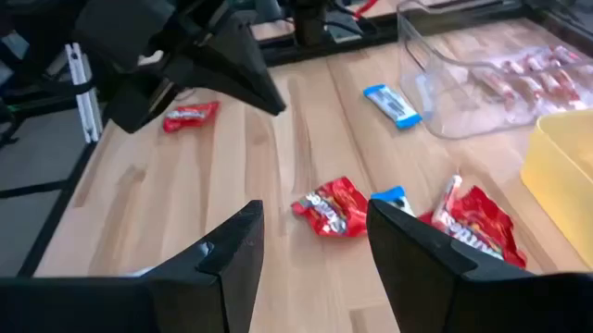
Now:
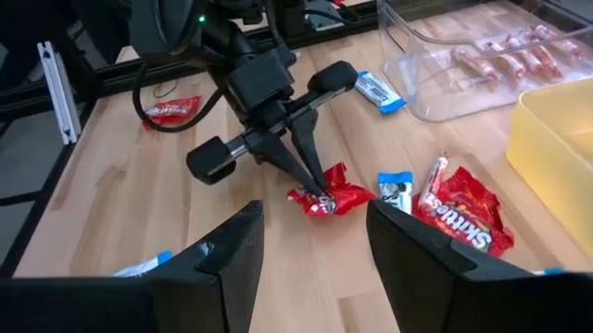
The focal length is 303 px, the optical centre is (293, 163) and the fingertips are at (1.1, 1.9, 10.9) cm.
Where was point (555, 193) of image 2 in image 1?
[570, 218]
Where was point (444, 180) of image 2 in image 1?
[458, 199]
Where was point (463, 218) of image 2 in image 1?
[476, 238]
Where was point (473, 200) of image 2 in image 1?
[486, 220]
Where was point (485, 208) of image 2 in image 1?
[498, 229]
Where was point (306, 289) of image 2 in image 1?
[318, 299]
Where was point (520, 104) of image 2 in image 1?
[537, 127]
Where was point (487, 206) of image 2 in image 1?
[501, 227]
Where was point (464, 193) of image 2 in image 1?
[478, 213]
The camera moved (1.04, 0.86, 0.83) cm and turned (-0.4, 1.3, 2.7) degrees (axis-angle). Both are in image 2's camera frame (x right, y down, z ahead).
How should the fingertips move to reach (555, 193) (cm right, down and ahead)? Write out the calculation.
In image 1: (570, 218)
Lens distortion: small
Without the rotation = (570, 218) rotated by (0.4, -1.3, -2.7) degrees = (560, 202)
Parallax in y = 202 - 193 = 9 px, too small to triangulate
Estimated depth ≈ 24.7 cm
Right of the camera ≈ 21.7 cm
Down from the camera ≈ 2.5 cm
From the fingertips = (right, down, depth) - fingertips = (21.7, 2.5, 24.7) - (1.1, 1.9, 10.9) = (20.6, 0.6, 13.8) cm
Would closing now pinch that exact spot? no
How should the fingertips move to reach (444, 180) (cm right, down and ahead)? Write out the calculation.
In image 1: (458, 199)
Lens distortion: small
Without the rotation = (458, 199) rotated by (0.4, -1.3, -2.7) degrees = (451, 189)
Parallax in y = 189 - 180 = 9 px, too small to triangulate
Estimated depth ≈ 29.5 cm
Right of the camera = (x - centre x) * depth / focal length = (444 - 293) * 29.5 / 303 = 14.7 cm
Down from the camera = (y - centre y) * depth / focal length = (180 - 163) * 29.5 / 303 = 1.7 cm
From the fingertips = (right, down, depth) - fingertips = (14.7, 1.7, 29.5) - (1.1, 1.9, 10.9) = (13.6, -0.2, 18.6) cm
Would closing now pinch that exact spot? no
